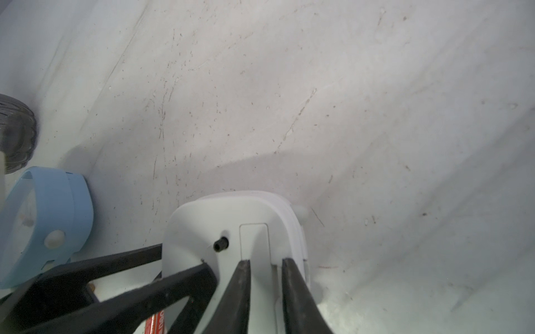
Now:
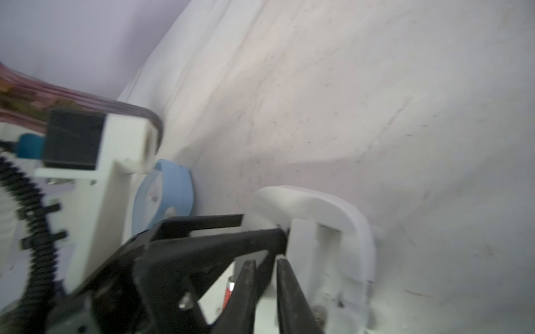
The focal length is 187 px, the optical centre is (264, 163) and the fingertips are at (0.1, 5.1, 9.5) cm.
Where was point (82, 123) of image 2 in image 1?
out of view
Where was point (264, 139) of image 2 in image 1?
[179, 133]
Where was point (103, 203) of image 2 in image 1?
out of view
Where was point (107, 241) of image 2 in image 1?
out of view
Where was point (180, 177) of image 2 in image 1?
[68, 189]
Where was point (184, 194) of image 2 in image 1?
[77, 210]
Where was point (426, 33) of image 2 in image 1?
[326, 27]
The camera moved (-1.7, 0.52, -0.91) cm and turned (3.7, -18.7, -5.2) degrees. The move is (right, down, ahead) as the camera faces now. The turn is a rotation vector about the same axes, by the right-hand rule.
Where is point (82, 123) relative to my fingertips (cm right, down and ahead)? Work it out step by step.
Same point in image 1: out of view, so can't triangulate
Depth ≈ 9.8 cm
Right of the camera ≈ -9.6 cm
Down from the camera ≈ -1.9 cm
From the fingertips = (right, down, depth) - fingertips = (-9.6, -1.9, 9.8) - (0.1, 5.1, 9.5) = (-9.7, -7.0, 0.3) cm
If I closed now, would that point be between the fingertips? no
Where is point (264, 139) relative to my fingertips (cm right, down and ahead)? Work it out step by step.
Same point in image 1: (179, 133)
Lens distortion: small
Without the rotation = (179, 133) rotated by (-3.7, 18.7, 5.2) degrees = (248, 143)
Parallax in x = 248 - 264 = -16 px
Pixels from centre = 248 - 264 = -16 px
Depth = (focal length × move right - pixels from centre × move ahead) / parallax = (187 × (-1.7) - (-16) × (-0.91)) / (-16) = (-317.9 - 14.56) / (-16) = -332.46 / (-16) = 20.8 cm
Right of the camera ≈ 0.0 cm
Down from the camera ≈ -2.4 cm
From the fingertips = (right, down, depth) - fingertips = (0.0, -2.4, 20.8) - (0.1, 5.1, 9.5) = (-0.1, -7.5, 11.3) cm
If I closed now, would that point be between the fingertips? no
